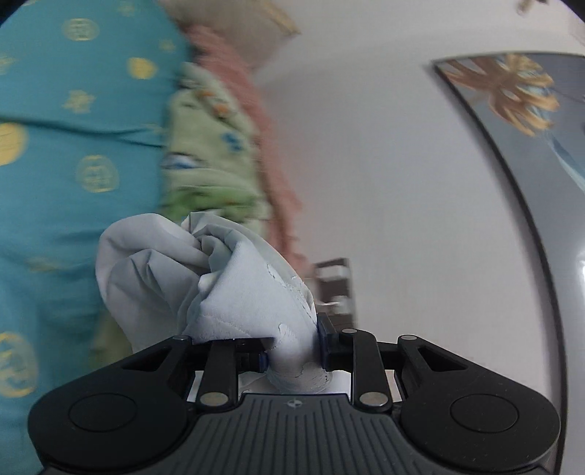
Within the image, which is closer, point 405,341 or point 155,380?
point 155,380

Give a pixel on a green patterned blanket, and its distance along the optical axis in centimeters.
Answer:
(208, 146), 54.5 centimeters

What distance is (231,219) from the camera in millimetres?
498

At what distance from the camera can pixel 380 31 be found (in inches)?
33.91

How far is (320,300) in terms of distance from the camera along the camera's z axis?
67.2cm

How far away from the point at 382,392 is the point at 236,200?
1.652 feet

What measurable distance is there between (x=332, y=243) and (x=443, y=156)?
42.0 centimetres

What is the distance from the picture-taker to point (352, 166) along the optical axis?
790 millimetres

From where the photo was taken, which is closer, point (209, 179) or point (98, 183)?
point (98, 183)

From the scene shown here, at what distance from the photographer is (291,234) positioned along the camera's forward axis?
57.8cm

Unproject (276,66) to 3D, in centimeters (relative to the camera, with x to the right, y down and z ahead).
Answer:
(-8.7, -87.7, 104.0)

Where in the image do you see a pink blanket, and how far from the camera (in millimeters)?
[256,121], 687 millimeters

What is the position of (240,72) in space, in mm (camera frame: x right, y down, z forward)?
(-157, -521, 638)

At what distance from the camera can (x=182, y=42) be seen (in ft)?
1.955

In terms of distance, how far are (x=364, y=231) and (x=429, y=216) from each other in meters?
0.182

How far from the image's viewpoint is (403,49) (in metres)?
0.853

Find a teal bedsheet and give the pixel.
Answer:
(73,146)

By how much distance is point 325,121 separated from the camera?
2.937 feet

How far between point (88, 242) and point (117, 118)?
0.828 ft

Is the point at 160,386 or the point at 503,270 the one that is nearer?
the point at 160,386

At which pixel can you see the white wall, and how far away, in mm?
[384, 164], 745 mm

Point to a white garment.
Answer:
(205, 281)
